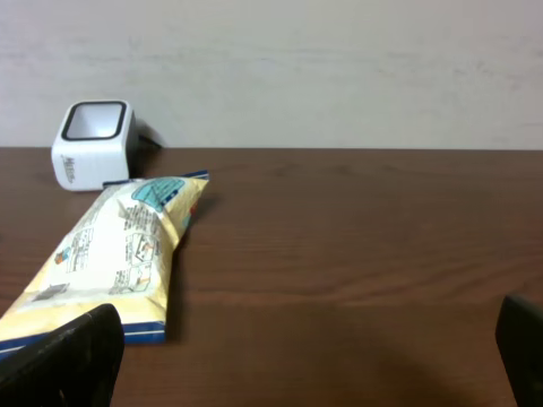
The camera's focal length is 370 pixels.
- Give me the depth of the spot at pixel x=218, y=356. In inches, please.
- About 11.0 in
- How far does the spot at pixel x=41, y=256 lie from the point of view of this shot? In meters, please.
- About 0.389 m
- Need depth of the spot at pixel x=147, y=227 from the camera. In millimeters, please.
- About 340 mm
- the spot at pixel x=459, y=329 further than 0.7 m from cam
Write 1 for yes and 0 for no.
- 0
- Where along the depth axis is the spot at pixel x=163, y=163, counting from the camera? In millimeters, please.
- About 572 mm
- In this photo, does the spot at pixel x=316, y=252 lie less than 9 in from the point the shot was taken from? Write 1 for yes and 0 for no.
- 0
